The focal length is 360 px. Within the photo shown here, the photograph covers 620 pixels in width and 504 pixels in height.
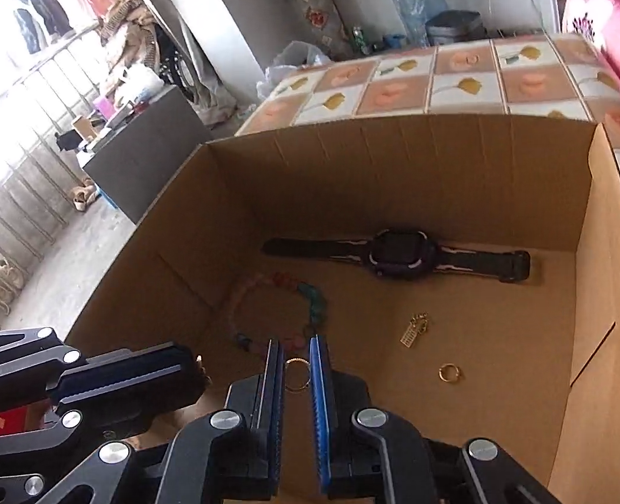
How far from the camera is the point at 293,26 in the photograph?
69.28 inches

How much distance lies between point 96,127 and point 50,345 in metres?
1.699

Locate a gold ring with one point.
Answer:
[449,374]

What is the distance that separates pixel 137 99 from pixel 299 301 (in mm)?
1511

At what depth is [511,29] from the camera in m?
1.419

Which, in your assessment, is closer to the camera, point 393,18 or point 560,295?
point 560,295

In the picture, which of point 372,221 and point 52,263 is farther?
point 52,263

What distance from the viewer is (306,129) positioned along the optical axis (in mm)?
242

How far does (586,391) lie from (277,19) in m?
2.051

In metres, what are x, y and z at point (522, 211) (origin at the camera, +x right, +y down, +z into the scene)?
(0.141, -0.027, 0.209)

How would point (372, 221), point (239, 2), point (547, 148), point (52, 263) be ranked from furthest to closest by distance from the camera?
point (52, 263) → point (239, 2) → point (372, 221) → point (547, 148)

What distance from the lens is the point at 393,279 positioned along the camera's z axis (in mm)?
265

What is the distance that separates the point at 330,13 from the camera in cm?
162.3

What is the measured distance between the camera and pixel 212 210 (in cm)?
30.6

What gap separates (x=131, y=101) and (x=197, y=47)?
1.736 ft

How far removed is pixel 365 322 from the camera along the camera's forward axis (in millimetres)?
253

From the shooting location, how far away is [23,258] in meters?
1.807

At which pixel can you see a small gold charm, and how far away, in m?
(416, 331), 0.233 m

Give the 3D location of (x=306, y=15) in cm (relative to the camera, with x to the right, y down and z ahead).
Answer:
(-0.7, -126.5, 164.1)
